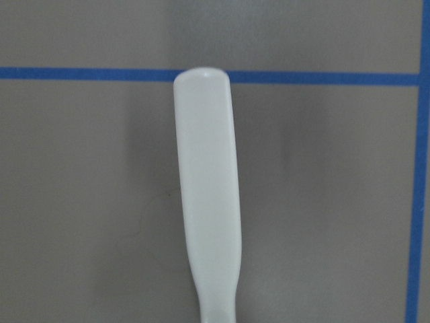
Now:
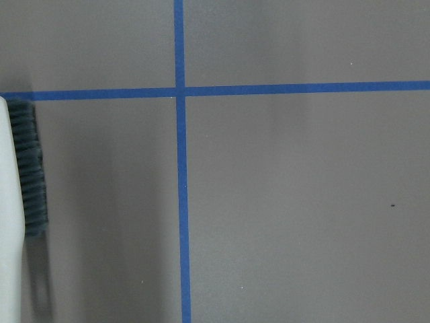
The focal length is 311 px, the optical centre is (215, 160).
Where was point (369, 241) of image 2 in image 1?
out of view
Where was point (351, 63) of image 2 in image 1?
out of view
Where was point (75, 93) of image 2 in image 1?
[280, 76]
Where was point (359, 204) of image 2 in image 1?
out of view
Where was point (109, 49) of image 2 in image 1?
[331, 18]
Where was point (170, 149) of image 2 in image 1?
[406, 156]
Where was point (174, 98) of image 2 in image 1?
[416, 87]
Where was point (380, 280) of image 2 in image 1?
out of view
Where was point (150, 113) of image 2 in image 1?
[380, 106]
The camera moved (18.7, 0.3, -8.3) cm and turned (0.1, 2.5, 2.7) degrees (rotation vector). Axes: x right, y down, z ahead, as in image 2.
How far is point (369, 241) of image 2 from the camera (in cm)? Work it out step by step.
Same point in image 1: out of view, so can't triangulate
Depth by eye ≈ 33.8 cm
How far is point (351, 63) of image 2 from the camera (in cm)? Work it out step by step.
Same point in image 1: out of view, so can't triangulate
Depth by eye ≈ 33.2 cm
